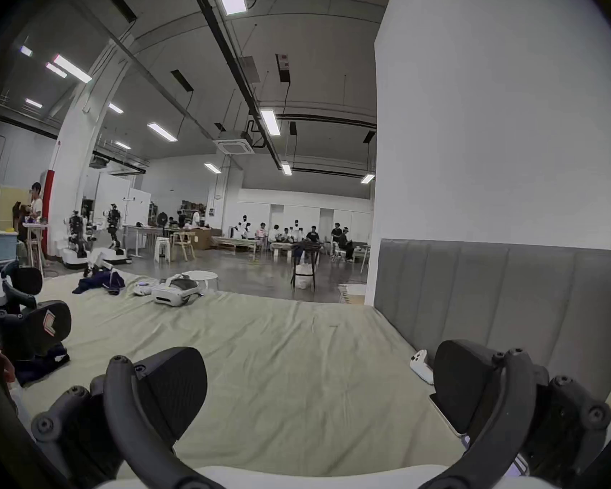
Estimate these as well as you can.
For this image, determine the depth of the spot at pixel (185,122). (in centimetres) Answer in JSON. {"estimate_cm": 565.7}
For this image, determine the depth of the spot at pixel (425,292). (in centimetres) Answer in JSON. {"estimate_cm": 56.8}
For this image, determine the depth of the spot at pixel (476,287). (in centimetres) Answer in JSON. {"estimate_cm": 35.0}
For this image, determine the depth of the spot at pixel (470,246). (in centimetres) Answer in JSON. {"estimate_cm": 39.6}
